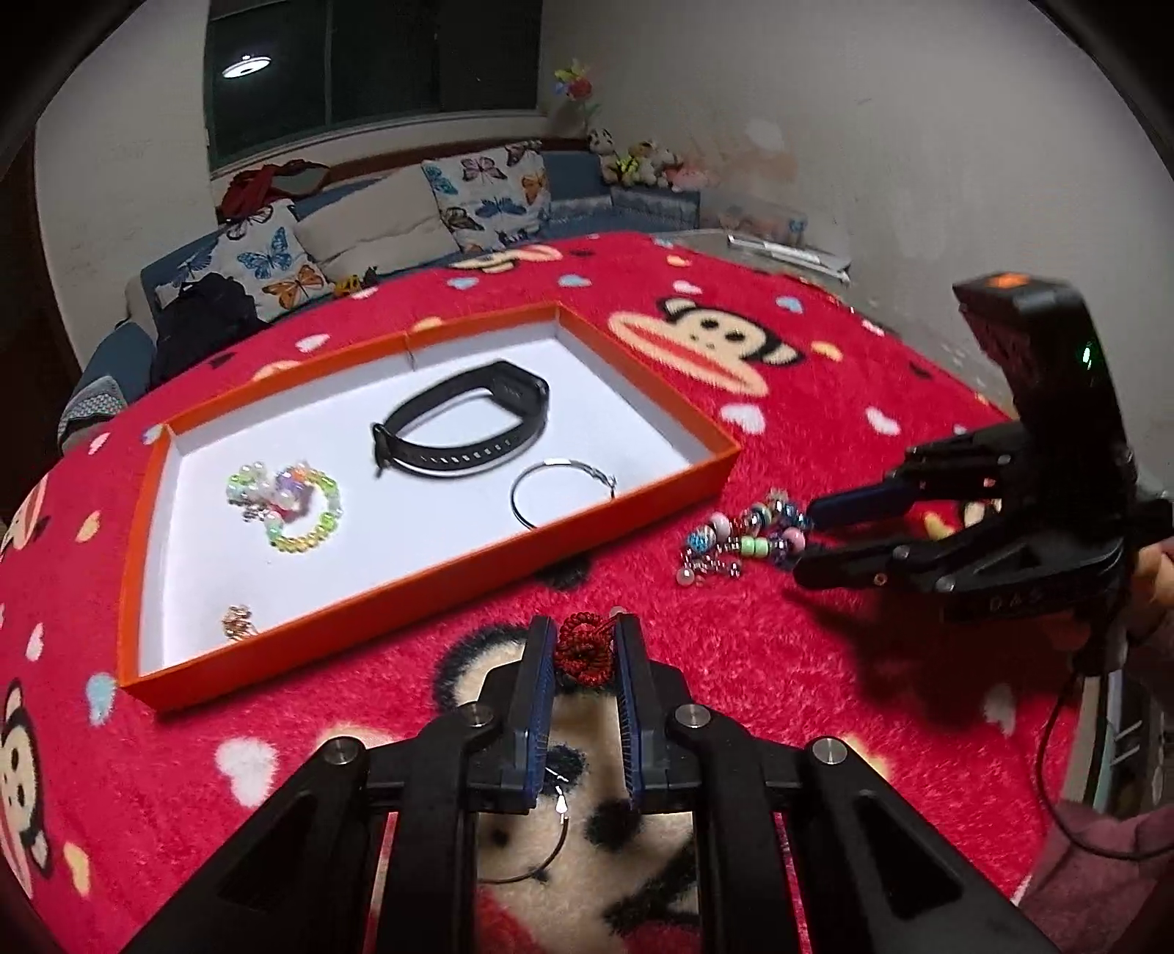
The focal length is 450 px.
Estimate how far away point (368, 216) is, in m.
1.269
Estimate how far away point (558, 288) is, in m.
0.394
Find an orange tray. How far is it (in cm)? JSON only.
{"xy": [434, 579], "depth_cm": 14.9}
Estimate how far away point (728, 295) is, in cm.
41.5
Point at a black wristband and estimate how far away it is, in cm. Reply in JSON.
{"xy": [461, 430], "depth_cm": 24.2}
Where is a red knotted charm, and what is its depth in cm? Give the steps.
Pixel: (582, 652)
Edge pixels: (583, 688), (586, 612)
Apparent size = sqrt((586 - 583)^2 + (688 - 612)^2) = 76 px
Actual size: about 2.2 cm
Distance = focal length * actual size / apparent size = 450 * 2.2 / 76 = 13.0 cm
